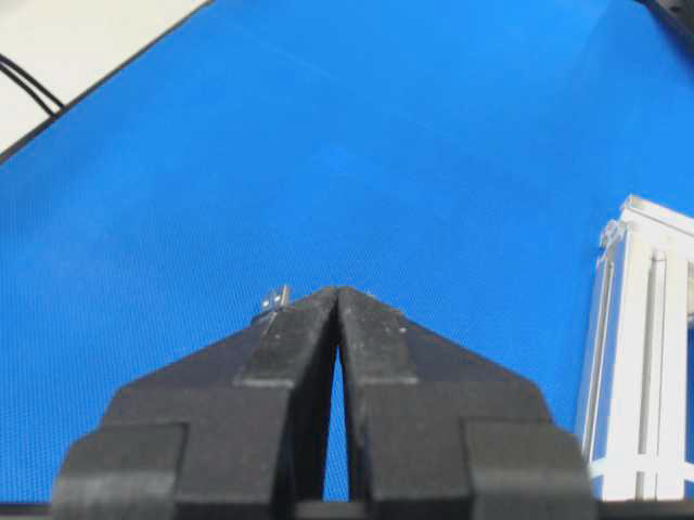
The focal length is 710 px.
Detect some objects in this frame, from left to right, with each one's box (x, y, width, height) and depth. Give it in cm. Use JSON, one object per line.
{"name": "small metal object", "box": [252, 284, 39, 39], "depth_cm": 27.3}
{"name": "small metal object", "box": [576, 196, 118, 304], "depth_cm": 23.9}

